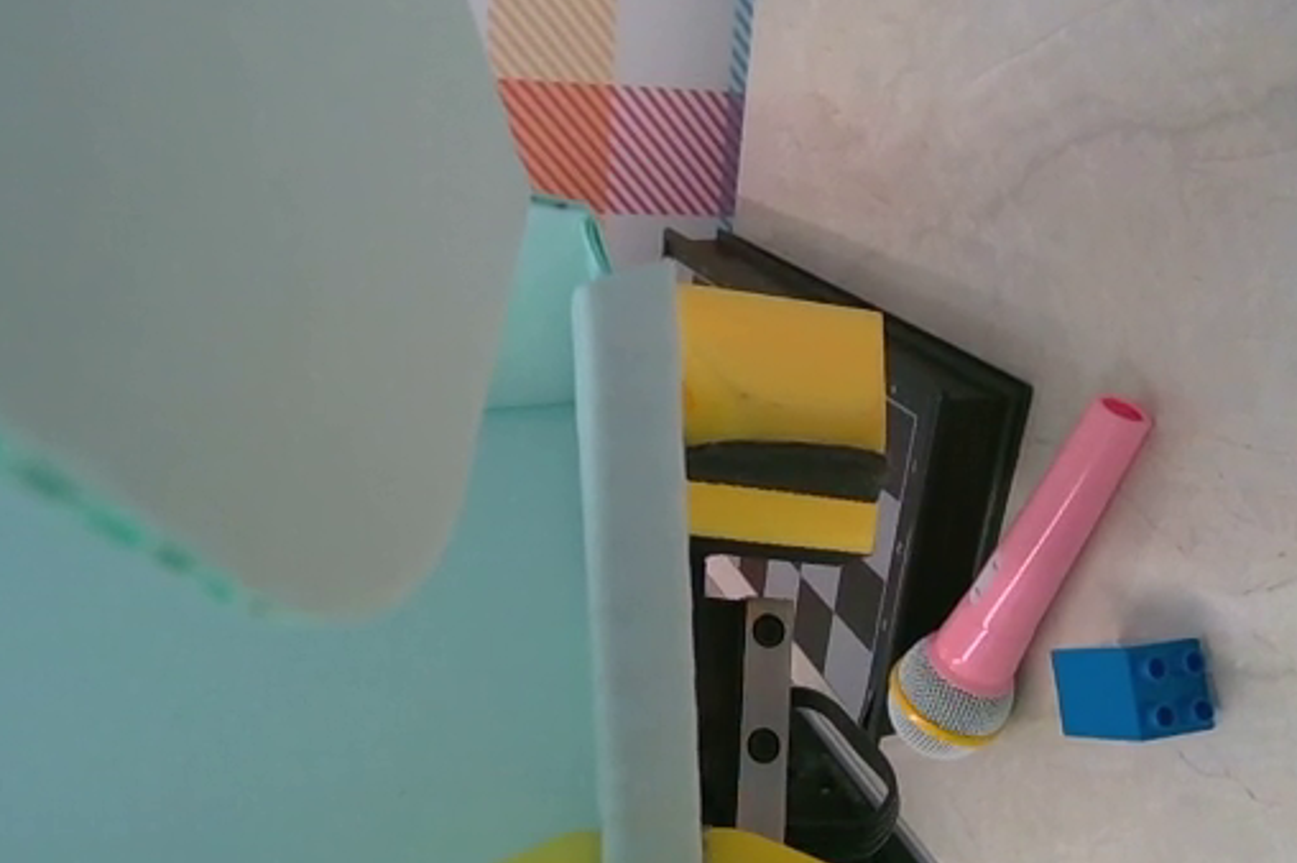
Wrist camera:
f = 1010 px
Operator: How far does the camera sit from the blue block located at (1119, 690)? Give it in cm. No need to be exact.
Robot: That's 34cm.
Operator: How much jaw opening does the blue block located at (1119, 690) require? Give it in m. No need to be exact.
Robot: About 0.03m, judging by the image.
